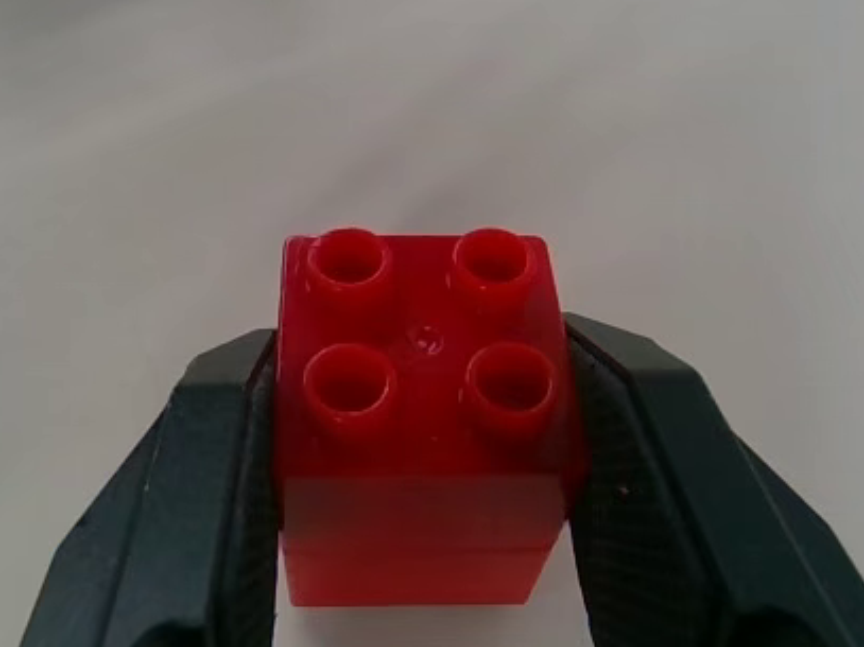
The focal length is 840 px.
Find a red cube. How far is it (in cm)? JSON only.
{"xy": [427, 431], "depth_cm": 8.0}
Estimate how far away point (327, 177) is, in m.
0.162
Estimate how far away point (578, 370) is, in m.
0.083
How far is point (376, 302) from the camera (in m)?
0.087
